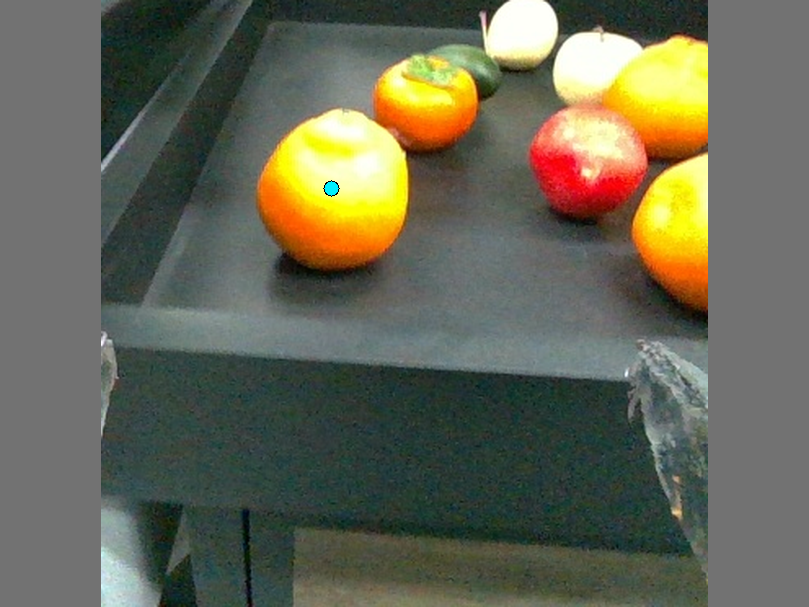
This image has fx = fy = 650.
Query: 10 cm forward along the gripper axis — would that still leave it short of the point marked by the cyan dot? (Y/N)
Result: Y
